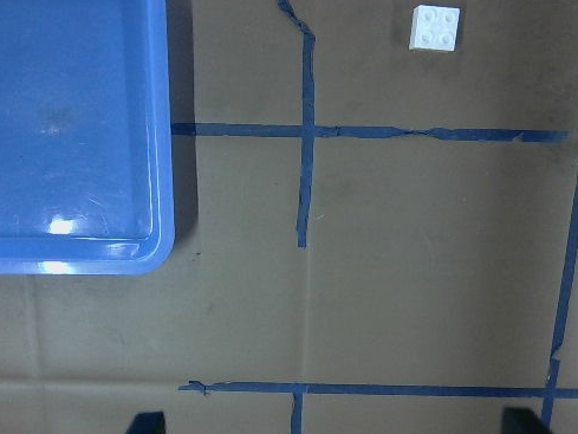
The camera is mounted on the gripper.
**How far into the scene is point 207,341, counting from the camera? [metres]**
0.510 metres

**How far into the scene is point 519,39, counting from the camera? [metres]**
0.451 metres

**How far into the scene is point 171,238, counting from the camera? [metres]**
0.455 metres

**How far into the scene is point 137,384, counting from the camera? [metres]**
0.521 metres

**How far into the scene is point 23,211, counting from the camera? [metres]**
0.484 metres

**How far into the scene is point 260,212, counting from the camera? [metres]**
0.482 metres

